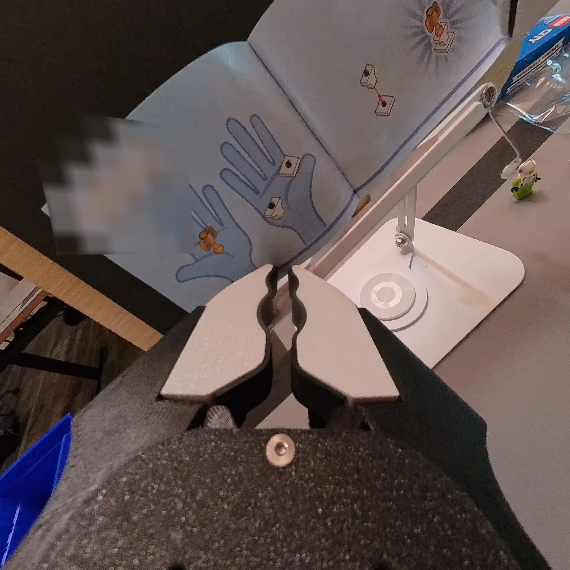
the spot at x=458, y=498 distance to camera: 4.3 centimetres
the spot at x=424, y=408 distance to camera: 6.1 centimetres
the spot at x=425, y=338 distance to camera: 25.0 centimetres
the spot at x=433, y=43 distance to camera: 14.0 centimetres
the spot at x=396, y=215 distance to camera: 35.1 centimetres
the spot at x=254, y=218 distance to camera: 13.6 centimetres
